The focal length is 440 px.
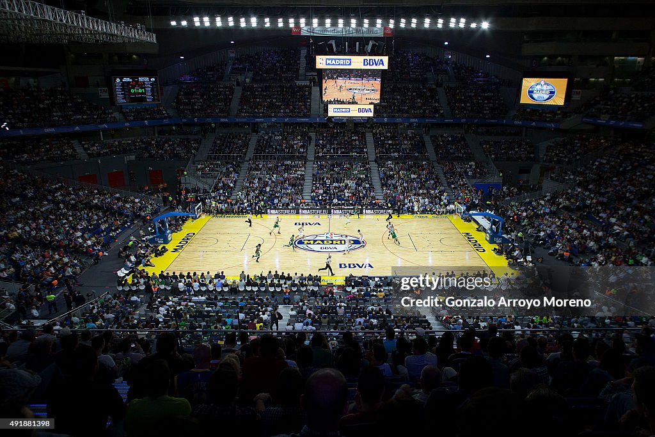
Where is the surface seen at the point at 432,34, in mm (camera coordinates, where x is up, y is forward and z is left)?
(22978, 55094, -13045)

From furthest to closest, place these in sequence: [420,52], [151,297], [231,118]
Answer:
[420,52] → [231,118] → [151,297]

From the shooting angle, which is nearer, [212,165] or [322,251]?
[322,251]

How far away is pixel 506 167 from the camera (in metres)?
48.4

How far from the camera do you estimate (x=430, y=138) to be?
173ft

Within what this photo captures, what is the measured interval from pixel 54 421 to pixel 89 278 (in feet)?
81.3

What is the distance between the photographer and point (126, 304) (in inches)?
819

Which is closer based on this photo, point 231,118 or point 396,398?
point 396,398

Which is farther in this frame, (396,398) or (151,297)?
(151,297)

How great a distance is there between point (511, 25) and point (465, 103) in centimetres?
1001

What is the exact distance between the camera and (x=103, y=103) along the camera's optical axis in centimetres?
4912

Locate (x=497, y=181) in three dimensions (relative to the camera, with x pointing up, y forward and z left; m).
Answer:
(3.84, 45.75, -17.59)

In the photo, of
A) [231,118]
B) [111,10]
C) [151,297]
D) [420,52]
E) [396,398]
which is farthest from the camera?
[420,52]

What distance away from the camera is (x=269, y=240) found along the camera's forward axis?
3372cm

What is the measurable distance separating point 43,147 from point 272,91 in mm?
25918

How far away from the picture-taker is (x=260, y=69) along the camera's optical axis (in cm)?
5859

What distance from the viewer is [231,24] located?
45031mm

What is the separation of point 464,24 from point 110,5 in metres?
34.3

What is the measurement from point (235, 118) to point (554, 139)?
36418 millimetres

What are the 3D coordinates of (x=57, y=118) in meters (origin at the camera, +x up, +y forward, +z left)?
(9.78, 43.03, 26.27)

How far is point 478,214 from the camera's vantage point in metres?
35.3

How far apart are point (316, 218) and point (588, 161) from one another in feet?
83.5

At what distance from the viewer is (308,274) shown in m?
26.9
